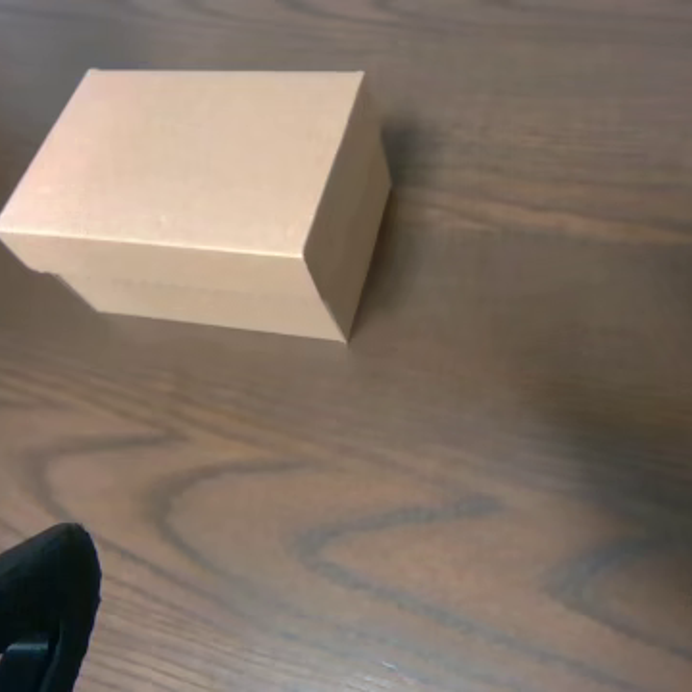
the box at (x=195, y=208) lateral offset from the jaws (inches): left by 4
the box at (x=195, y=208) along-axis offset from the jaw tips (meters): 0.26
